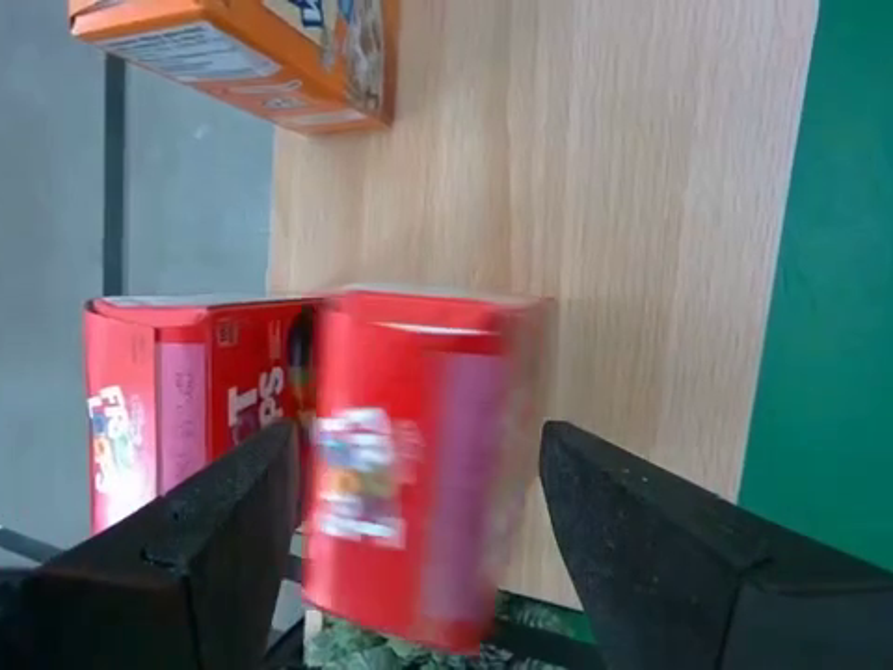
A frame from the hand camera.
Would you say the box seen at (289, 56) is left or right of the gripper?

left

If the hand keeps moving straight where it points, how far until the fingertips are level with the box seen at (289, 56)? [cm] Digits only.

9.2

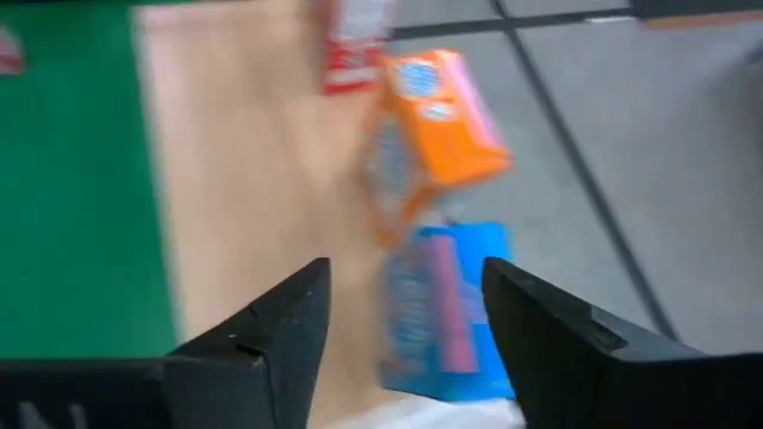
Would you say the blue cereal box seen at (433, 266) is left or right of the gripper?

right

If the hand keeps moving straight where it points, how far until the fingertips are level with the orange box seen at (435, 148)? [cm] Digits only.

8.9

